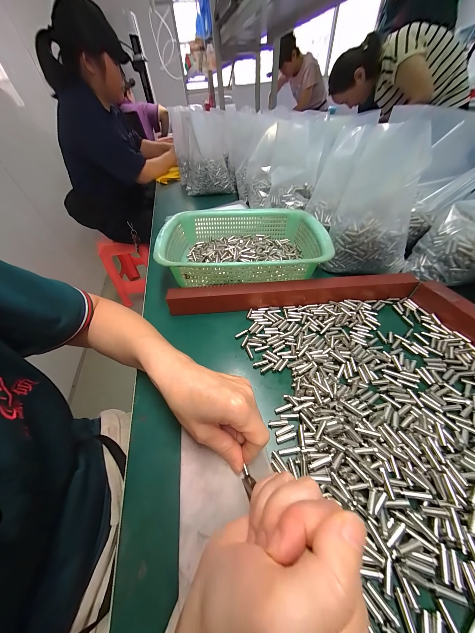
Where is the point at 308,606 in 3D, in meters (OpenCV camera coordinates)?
(0.027, 0.109, 0.076)

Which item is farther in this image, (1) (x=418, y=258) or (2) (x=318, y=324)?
(1) (x=418, y=258)

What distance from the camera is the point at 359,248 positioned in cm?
34.4

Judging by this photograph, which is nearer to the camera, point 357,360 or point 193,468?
point 193,468

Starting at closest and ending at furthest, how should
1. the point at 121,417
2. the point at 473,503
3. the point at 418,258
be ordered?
the point at 473,503 < the point at 418,258 < the point at 121,417

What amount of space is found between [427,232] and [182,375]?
0.467 metres

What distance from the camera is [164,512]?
0.577 feet

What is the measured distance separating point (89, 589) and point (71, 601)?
0.026m

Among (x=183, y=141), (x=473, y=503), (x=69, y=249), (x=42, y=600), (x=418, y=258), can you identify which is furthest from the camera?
(x=69, y=249)

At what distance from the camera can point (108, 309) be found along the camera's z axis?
11.49 inches

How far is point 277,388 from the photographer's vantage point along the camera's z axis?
24.9 cm

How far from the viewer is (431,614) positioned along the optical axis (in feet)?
0.435

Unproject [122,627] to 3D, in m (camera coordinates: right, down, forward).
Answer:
(-0.077, 0.208, 0.135)

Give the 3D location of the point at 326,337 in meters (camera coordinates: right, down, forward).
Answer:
(0.128, 0.031, 0.291)

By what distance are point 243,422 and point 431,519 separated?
16.6cm

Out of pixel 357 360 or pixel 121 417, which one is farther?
pixel 121 417

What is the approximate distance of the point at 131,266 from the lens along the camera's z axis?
1.582 m

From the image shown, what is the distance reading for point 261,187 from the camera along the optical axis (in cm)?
58.0

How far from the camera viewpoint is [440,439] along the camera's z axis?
0.196 metres

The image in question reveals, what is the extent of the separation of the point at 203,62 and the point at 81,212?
41.64 inches

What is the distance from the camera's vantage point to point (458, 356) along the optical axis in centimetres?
26.0

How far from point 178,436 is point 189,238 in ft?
1.299

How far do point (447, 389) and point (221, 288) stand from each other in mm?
312
